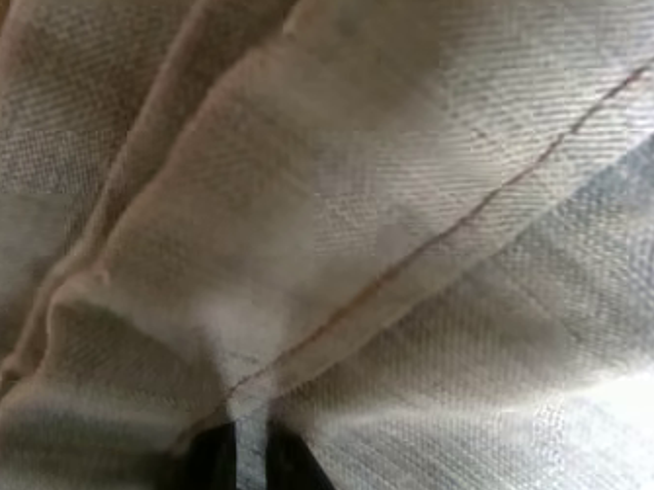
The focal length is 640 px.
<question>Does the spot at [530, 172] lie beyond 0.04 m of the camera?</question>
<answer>yes</answer>
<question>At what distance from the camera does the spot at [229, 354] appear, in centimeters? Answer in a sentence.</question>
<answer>The depth of the spot at [229, 354] is 8.4 cm.</answer>
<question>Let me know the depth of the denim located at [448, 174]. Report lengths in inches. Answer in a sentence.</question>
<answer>The denim located at [448, 174] appears at a camera distance of 2.7 in.</answer>
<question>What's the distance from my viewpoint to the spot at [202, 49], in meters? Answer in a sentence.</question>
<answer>The spot at [202, 49] lies at roughly 0.062 m from the camera.</answer>
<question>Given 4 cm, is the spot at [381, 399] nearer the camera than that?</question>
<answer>no</answer>
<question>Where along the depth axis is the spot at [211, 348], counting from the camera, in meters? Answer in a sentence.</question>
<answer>The distance between the lens and the spot at [211, 348] is 0.083 m.</answer>
